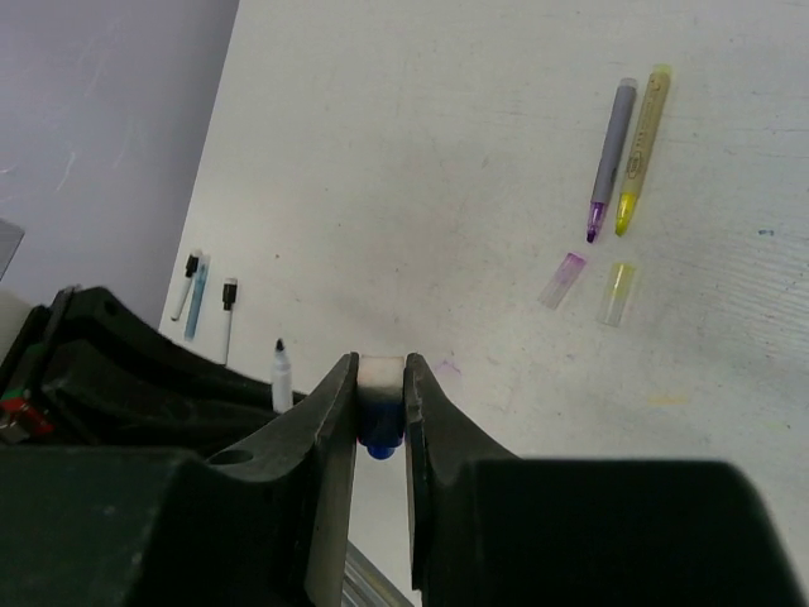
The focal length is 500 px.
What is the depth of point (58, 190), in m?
0.657
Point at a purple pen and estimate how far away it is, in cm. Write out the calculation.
Pixel: (627, 89)
Edge pixels: (589, 242), (629, 79)
Size in the image = √((629 - 589)² + (242 - 79)²) = 168 px
Physical size ≈ 10.7 cm
Distance from the camera = focal length × physical size / size in the image = 500 × 10.7 / 168 = 31.8 cm
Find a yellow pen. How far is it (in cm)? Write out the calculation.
Pixel: (661, 75)
Edge pixels: (618, 234), (664, 65)
Size in the image = √((664 - 618)² + (234 - 65)²) = 175 px
Physical size ≈ 11.0 cm
Distance from the camera = focal length × physical size / size in the image = 500 × 11.0 / 175 = 31.4 cm
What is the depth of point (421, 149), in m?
0.435
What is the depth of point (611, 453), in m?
0.308
